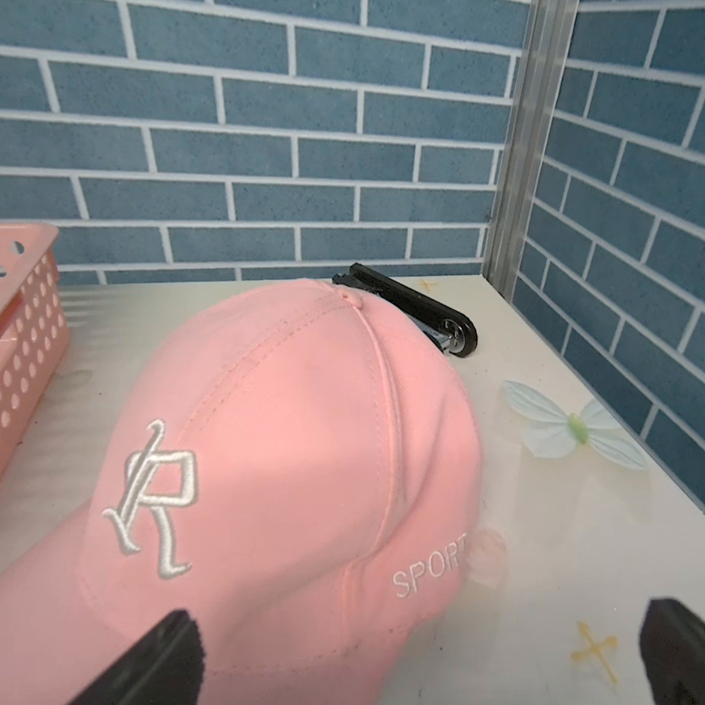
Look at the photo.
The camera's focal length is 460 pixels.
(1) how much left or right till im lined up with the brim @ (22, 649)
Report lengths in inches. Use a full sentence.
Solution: The left/right displacement of the brim @ (22, 649) relative to the tool tip is 6.1 in to the left.
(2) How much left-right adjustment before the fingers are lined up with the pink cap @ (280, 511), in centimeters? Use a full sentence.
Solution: I need to move sideways to line up with the pink cap @ (280, 511), and the move is 4.6 cm to the left.
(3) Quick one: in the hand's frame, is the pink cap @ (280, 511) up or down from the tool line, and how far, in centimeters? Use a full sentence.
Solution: In the gripper's own frame, the vertical correction needed to align with the pink cap @ (280, 511) is 2.5 cm down.
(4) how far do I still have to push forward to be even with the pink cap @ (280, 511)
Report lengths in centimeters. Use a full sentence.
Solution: Along where the gripper points, the separation between its tips and the pink cap @ (280, 511) is 5.5 cm.
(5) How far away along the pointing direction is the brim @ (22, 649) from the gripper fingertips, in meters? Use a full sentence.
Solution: Projected onto the approach axis, the distance from the fingertips to the brim @ (22, 649) comes to 0.050 m.
